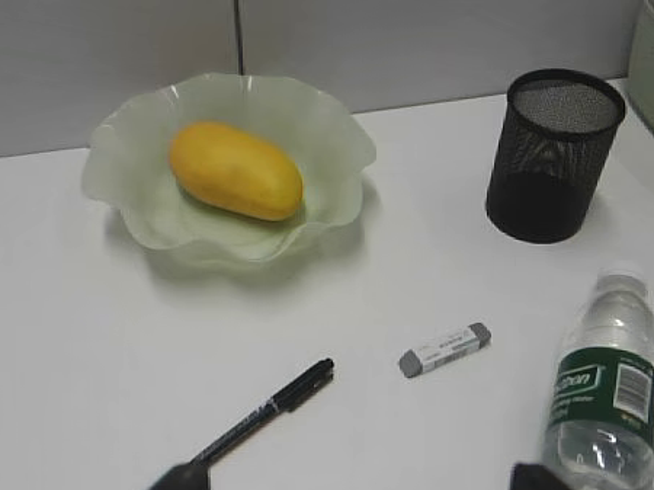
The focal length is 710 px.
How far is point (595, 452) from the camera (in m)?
0.383
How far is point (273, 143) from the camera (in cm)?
59.9
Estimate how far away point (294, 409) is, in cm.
45.8
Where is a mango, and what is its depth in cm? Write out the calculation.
Location: (223, 166)
Edge pixels: (170, 145), (301, 197)
Apparent span = sqrt((301 - 170)^2 + (197 - 145)^2) = 141 px
True span ≈ 11.6 cm
Distance = focal length * true span / apparent span = 710 * 11.6 / 141 = 58.4 cm
